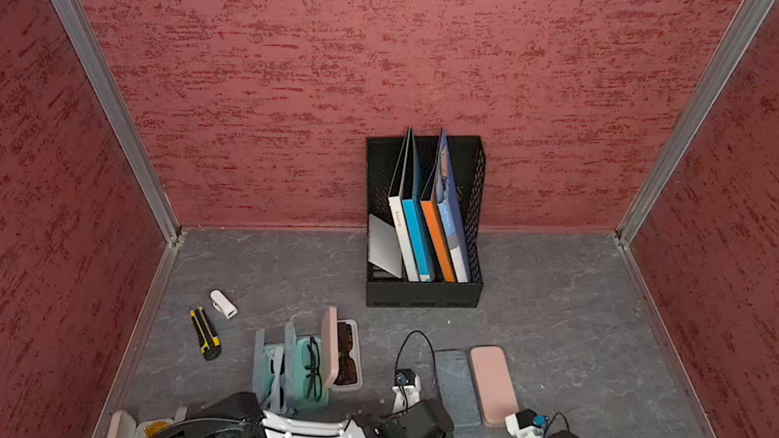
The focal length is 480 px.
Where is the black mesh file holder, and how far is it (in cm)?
(381, 291), 104.1 cm
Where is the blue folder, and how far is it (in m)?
(458, 247), 0.946 m
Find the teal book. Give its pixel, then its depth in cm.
(424, 251), 96.3 cm
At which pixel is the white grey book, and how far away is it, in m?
(410, 267), 1.000 m
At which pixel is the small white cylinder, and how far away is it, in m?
(220, 303), 1.052 m
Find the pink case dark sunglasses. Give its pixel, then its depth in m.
(341, 351), 0.992 m
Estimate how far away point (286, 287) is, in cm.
111.5
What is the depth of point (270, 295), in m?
1.10
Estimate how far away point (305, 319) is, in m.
1.06
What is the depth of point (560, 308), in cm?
109.2
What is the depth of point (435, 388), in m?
0.94
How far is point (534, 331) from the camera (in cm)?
104.3
